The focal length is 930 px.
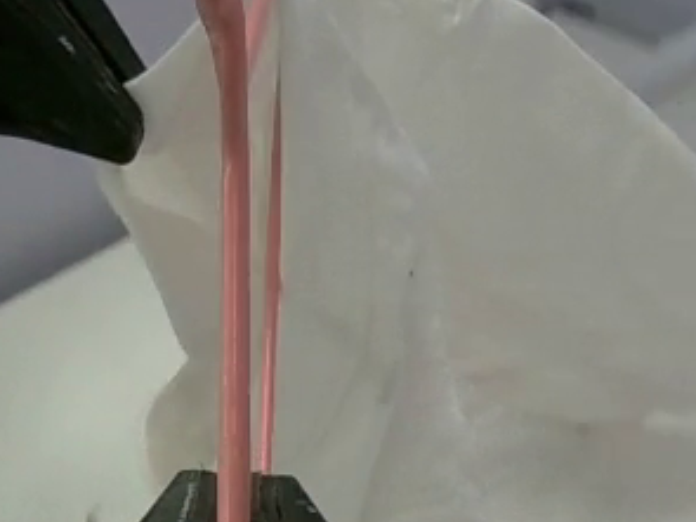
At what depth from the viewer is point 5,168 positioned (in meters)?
0.747

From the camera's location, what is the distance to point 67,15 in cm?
22.4

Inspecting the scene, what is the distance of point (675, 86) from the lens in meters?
0.756

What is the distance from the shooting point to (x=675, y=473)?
476mm

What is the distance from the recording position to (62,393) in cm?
64.2

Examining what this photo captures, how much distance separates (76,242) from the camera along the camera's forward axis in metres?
0.805

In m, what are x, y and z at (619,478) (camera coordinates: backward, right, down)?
(-0.480, 0.137, 0.110)

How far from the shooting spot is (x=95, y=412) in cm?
61.9

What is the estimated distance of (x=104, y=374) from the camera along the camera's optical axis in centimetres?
64.7

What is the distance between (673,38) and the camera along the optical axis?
76.7 centimetres
